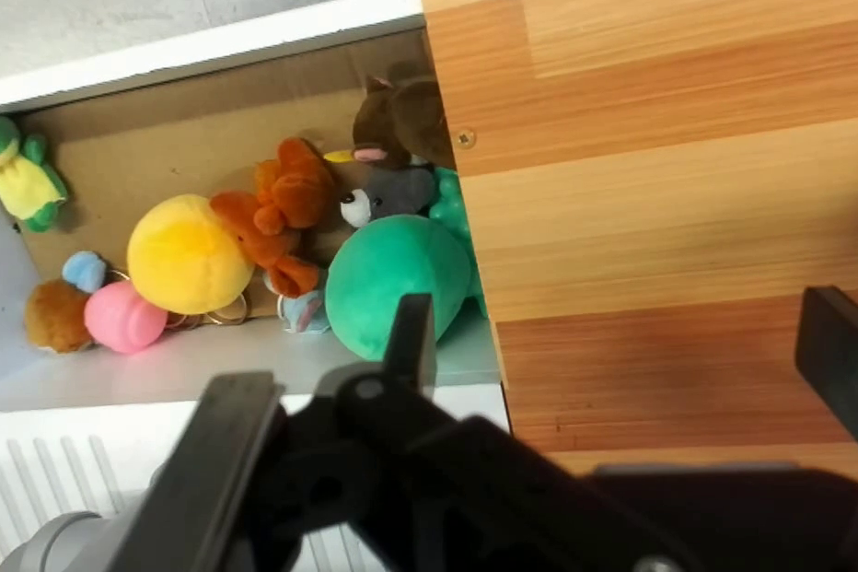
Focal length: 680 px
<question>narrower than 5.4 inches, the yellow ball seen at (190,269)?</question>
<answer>Yes.</answer>
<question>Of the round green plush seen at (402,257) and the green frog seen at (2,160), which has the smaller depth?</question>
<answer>The round green plush is closer to the camera.</answer>
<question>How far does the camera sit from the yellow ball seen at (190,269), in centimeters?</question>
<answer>The camera is 35.7 centimeters from the yellow ball seen at (190,269).</answer>
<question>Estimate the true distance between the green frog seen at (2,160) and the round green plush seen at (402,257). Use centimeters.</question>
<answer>26.2 centimeters or so.</answer>
